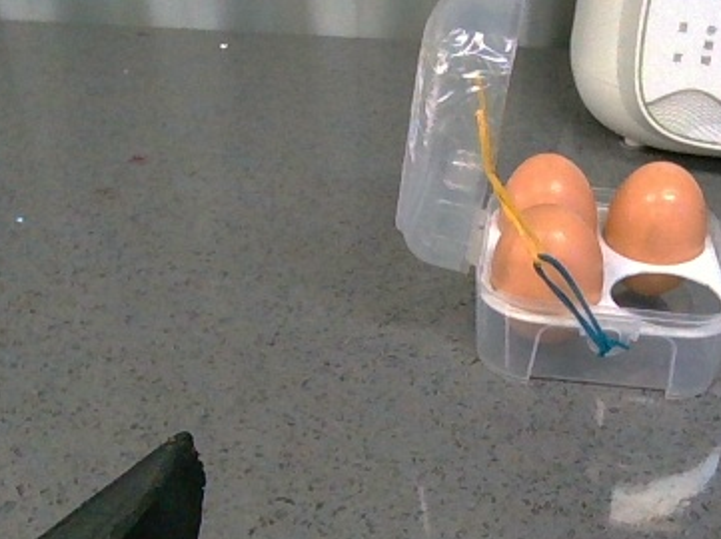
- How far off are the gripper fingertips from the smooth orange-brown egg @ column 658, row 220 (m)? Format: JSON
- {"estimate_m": 0.239}
